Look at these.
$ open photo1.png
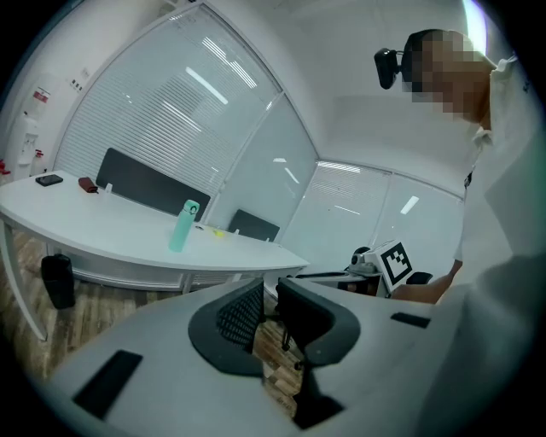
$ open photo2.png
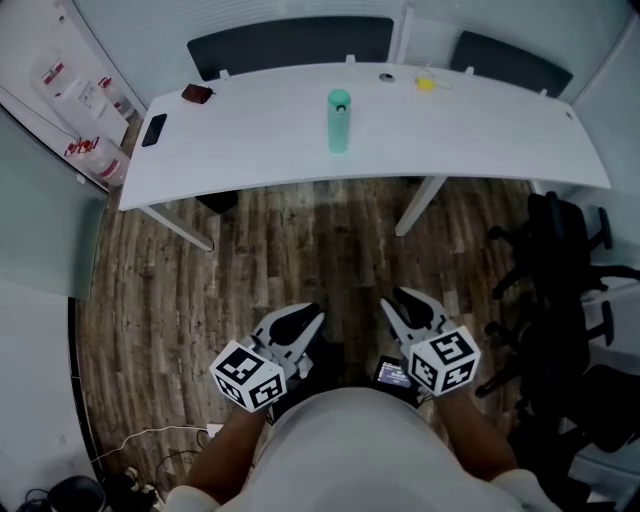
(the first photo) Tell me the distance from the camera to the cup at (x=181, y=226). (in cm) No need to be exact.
46 centimeters.
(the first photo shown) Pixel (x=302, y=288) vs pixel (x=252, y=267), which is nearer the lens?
Pixel (x=302, y=288).
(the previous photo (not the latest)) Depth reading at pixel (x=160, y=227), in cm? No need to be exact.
56 centimeters.
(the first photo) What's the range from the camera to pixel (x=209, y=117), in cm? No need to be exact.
76 centimeters.
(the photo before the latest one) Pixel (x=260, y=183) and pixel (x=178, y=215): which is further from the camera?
Pixel (x=260, y=183).
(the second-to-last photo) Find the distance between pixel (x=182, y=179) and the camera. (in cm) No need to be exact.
80 centimeters.
